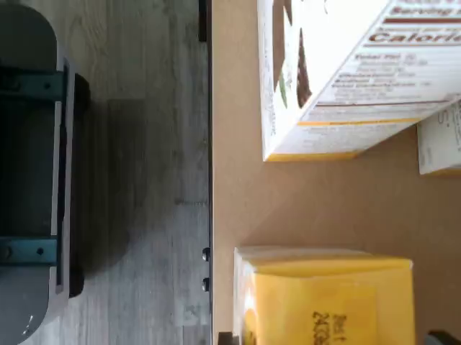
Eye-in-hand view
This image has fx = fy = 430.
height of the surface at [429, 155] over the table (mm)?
15 mm
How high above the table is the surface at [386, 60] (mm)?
156 mm
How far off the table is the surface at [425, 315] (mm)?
0 mm
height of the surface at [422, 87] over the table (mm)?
136 mm
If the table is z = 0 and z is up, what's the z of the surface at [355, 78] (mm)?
145 mm
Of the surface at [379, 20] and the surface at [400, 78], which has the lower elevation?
the surface at [400, 78]
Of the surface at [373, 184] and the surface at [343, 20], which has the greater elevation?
the surface at [343, 20]
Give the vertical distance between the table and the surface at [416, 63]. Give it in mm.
154 mm
